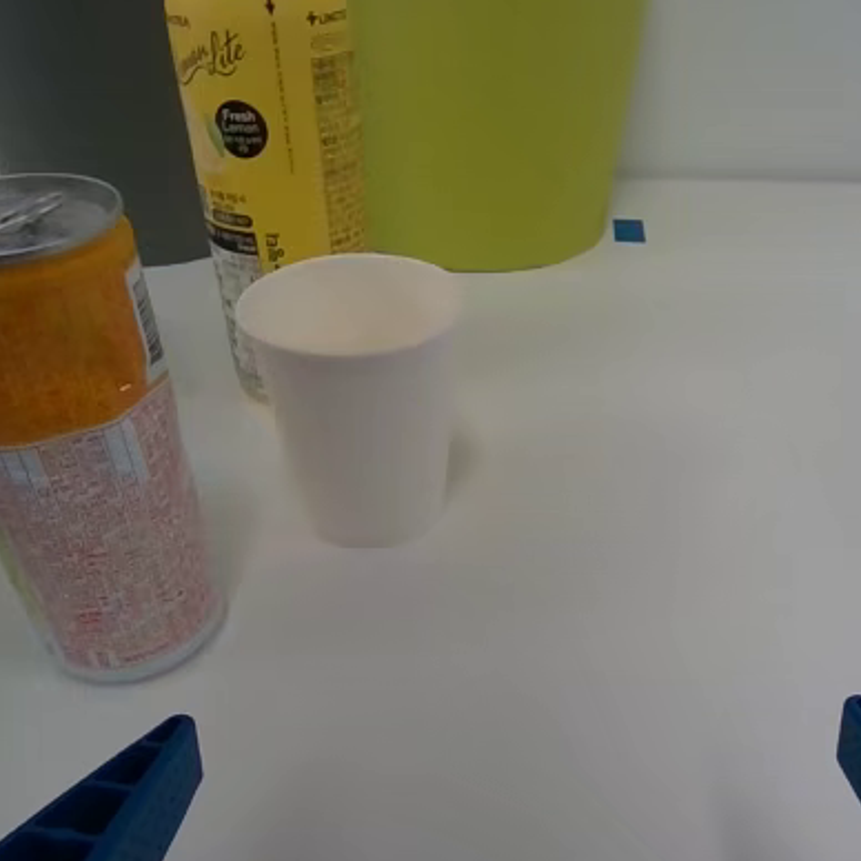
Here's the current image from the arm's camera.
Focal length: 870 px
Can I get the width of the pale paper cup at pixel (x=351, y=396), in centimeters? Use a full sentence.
To grasp the pale paper cup at pixel (x=351, y=396), the gripper must open about 5.8 cm.
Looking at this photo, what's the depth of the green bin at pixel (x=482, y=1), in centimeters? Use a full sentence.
Seen from the camera, the green bin at pixel (x=482, y=1) lies at a depth of 39.3 cm.
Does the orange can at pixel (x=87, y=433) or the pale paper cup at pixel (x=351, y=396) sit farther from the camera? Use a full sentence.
Between the pale paper cup at pixel (x=351, y=396) and the orange can at pixel (x=87, y=433), the one that lies farther from the camera is the pale paper cup.
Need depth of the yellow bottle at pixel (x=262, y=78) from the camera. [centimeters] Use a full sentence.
The yellow bottle at pixel (x=262, y=78) sits 29.0 cm from the camera.
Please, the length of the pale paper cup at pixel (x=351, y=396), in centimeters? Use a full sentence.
The physical length of the pale paper cup at pixel (x=351, y=396) comes to roughly 10.1 cm.
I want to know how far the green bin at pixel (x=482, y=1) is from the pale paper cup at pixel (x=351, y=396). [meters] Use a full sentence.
The estimated distance from the pale paper cup at pixel (x=351, y=396) to the green bin at pixel (x=482, y=1) is 0.240 m.
